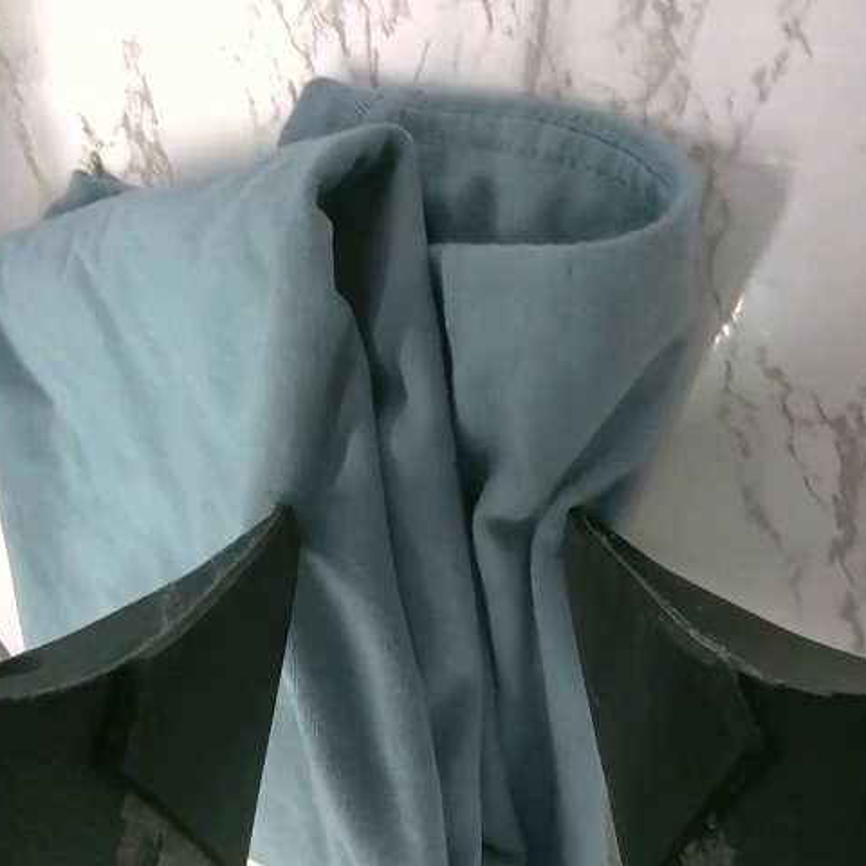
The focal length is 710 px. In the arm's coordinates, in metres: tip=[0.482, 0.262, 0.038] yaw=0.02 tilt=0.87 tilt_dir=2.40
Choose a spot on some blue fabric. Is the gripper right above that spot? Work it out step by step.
Blue fabric: at (412, 329)
Going straight down, the gripper lands at: (429, 533)
Gap right in the image ≈ -0.007 m
Gap up in the image ≈ 0.041 m
Image right, in the arm's axes = (cos(yaw), sin(yaw)) = (cos(0.02), sin(0.02)) = (1.000, 0.020)
Image up, in the arm's axes = (-sin(yaw), cos(yaw)) = (-0.020, 1.000)
Move = gap right × image right + gap up × image up = -0.007 × (1.000, 0.020) + 0.041 × (-0.020, 1.000) = (-0.008, 0.041) m
New position = tip + move = (0.482, 0.262) + (-0.008, 0.041) = (0.474, 0.303) m
Length of the move = √((-0.008)² + 0.041²) = 0.042 m
Lined up (within 0.02 m)? 0.042 ≥ 0.02, so no
